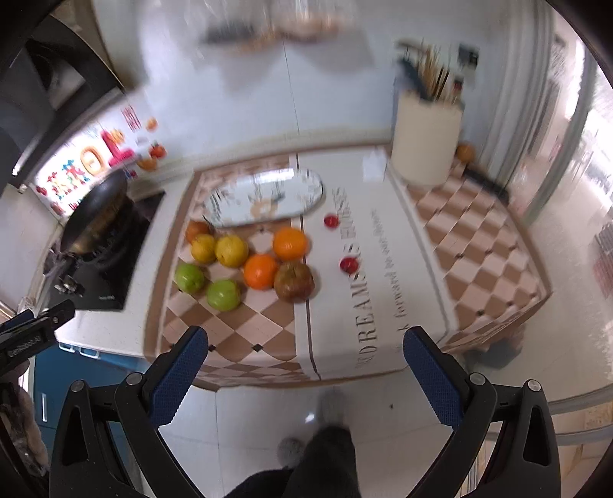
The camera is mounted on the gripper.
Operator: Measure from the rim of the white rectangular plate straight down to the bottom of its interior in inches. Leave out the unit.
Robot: 0.7
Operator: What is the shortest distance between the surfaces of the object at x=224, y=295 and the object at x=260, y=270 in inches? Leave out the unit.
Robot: 0.6
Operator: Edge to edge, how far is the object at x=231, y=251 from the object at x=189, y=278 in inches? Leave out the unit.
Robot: 1.5
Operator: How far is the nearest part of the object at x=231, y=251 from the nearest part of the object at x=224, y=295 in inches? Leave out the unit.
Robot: 1.5
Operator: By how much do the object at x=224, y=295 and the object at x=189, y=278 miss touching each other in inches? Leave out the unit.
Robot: 1.3
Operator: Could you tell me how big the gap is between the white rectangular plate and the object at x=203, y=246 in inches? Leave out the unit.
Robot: 2.1
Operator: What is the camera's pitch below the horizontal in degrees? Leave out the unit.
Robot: 54
